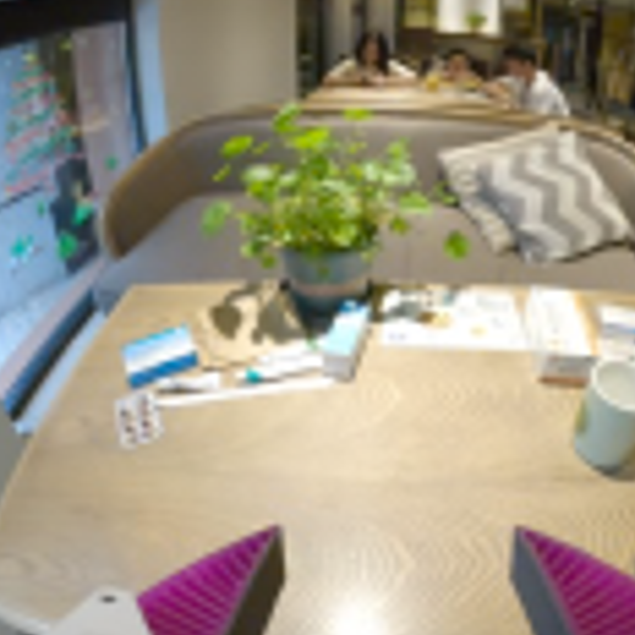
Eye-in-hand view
**Find the depth of the spot at pixel <46, 484>. Report lengths in millimeters. Roughly is fine.**
497 mm.

**Could you estimate how far the spot at pixel <615, 95> is from the camera? Report lengths in millimeters. Roughly is fine.**
4847 mm.

**I need to know: is the spot at pixel <123, 73> over 4000 mm from the camera? True or false?**
False.

**What's the 3D distance the spot at pixel <429, 336> to the spot at pixel <123, 73>? Report lengths in millimeters. Roughly is fine.**
1689 mm.

**The spot at pixel <429, 407> is how far from the camera? Report lengths in millimeters. Roughly is fine.**
552 mm.

**What's the camera's distance to the spot at pixel <139, 539>? Report lengths in millimeters. Roughly is fine.**
434 mm.

**Give me the depth of the spot at pixel <429, 336>. Report lengths in millimeters. Roughly is fine.**
664 mm.

